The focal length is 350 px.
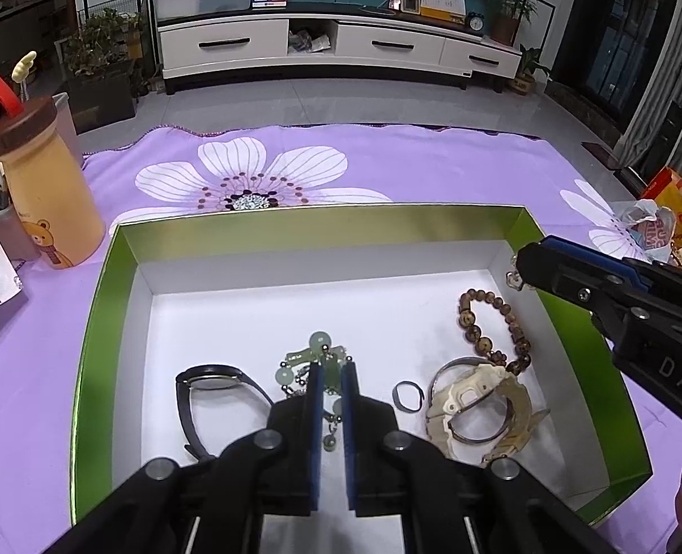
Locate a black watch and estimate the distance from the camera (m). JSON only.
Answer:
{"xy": [212, 384], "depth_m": 0.182}

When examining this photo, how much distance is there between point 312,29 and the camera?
4.673 feet

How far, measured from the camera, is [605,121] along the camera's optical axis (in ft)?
5.771

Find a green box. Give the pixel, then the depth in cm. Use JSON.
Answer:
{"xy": [94, 322], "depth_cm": 13.6}

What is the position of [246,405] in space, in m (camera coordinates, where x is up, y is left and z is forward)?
(-0.076, 0.056, 0.191)

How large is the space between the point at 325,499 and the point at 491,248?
0.213 meters

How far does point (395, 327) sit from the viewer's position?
0.774 feet

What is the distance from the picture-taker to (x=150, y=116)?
1.253 meters

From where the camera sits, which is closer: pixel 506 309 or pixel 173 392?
pixel 173 392

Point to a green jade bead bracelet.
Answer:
[318, 349]

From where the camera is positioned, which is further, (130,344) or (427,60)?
(427,60)

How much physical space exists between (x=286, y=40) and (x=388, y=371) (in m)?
1.656

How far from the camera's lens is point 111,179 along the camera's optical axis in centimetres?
30.4

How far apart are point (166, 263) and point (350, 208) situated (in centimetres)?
12.1

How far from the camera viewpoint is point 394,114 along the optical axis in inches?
56.41

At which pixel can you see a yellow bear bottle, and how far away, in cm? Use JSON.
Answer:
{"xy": [47, 190], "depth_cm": 18.4}

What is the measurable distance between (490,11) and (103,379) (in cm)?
252.6

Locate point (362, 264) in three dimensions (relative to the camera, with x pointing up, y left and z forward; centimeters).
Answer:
(0.9, -1.5, 24.2)

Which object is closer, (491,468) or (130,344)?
(491,468)

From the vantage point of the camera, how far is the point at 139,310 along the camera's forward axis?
196 mm

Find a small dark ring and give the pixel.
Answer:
(409, 396)

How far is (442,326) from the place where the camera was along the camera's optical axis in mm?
241

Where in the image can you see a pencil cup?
(9, 223)
